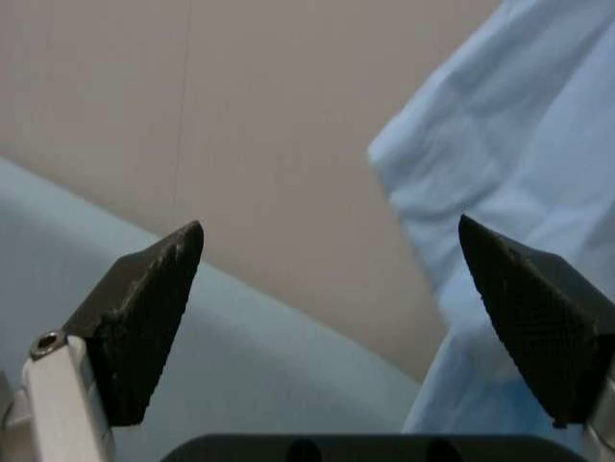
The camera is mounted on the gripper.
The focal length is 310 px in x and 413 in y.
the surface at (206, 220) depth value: 69.1cm
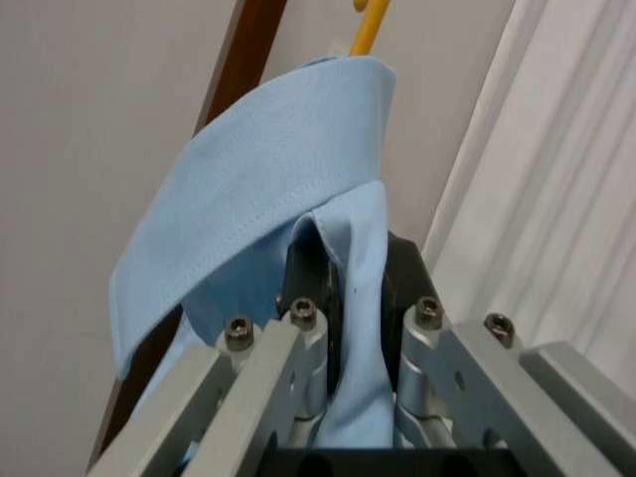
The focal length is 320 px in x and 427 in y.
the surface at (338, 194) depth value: 11.9cm
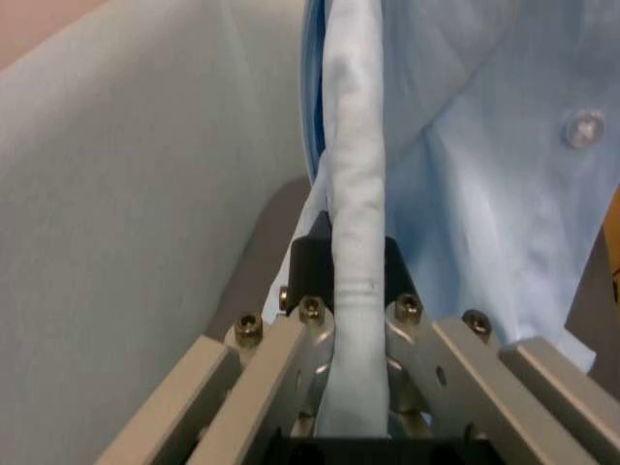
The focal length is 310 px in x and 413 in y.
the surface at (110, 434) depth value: 44.0cm
